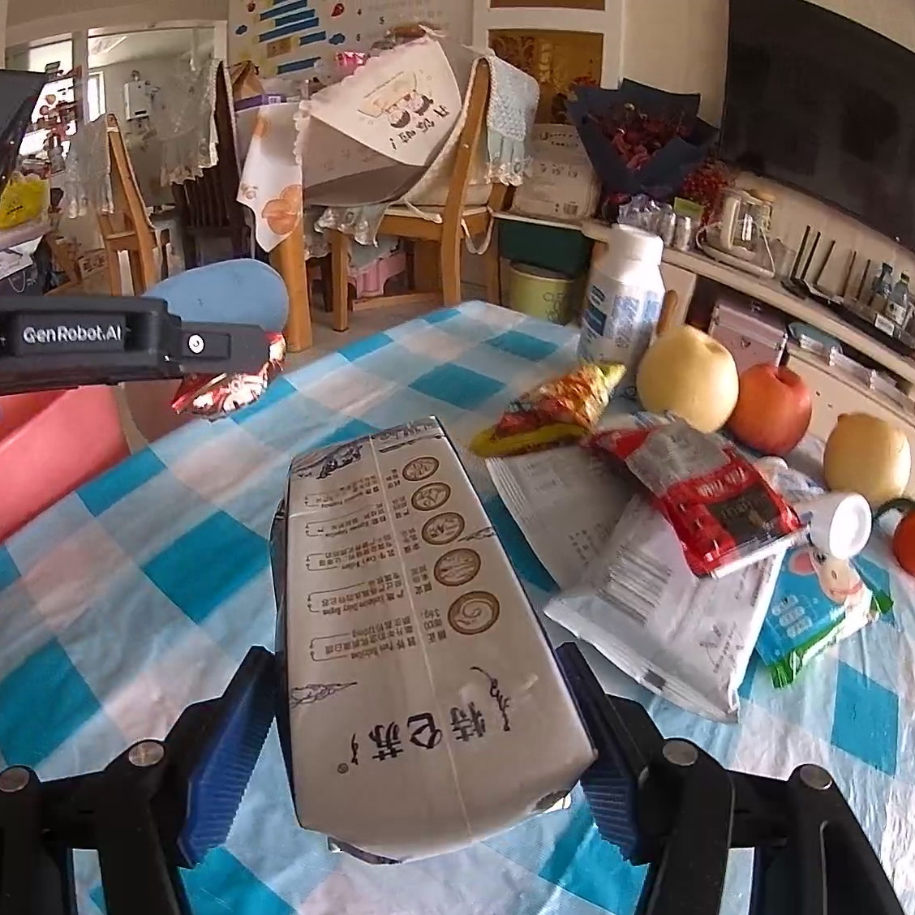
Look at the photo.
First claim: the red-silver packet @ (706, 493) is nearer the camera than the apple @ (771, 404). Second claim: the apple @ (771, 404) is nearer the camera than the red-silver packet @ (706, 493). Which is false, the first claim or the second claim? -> The second claim.
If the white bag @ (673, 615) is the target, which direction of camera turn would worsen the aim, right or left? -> Left.
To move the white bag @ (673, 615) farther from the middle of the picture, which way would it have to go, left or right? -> Right.
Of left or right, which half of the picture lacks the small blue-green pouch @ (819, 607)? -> Left.
